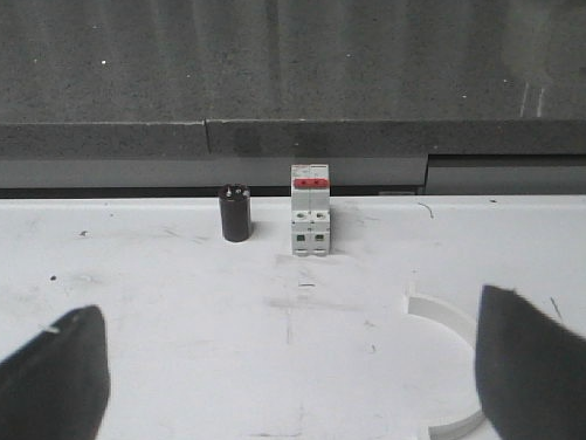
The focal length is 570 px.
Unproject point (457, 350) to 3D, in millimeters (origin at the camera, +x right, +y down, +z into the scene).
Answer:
(129, 101, 460)

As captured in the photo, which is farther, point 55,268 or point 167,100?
point 167,100

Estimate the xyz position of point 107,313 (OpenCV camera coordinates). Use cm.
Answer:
(-15.9, 7.9, 49.7)

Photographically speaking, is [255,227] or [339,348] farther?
[255,227]

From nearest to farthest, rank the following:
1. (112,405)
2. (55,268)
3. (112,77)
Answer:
(112,405) < (55,268) < (112,77)

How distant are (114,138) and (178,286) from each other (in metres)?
0.171

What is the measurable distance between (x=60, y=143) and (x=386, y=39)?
0.410m

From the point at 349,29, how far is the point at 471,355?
1.525 feet

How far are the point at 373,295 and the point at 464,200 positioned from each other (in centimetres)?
17.4

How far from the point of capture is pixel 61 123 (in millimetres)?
568

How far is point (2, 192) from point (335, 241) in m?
0.369

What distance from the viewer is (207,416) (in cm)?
41.9

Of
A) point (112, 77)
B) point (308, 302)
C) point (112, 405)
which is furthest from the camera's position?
point (112, 77)

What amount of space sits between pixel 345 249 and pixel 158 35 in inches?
16.00

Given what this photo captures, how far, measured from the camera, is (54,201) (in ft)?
2.050

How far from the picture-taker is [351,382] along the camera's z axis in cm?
43.9

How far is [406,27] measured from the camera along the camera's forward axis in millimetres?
752

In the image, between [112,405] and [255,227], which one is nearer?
[112,405]

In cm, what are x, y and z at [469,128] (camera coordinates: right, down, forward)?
(17.2, -8.9, 56.0)

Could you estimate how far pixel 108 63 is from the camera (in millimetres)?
681

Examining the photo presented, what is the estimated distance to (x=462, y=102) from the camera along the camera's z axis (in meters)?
0.582

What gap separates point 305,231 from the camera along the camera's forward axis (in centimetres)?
52.8

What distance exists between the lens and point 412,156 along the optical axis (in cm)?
59.5
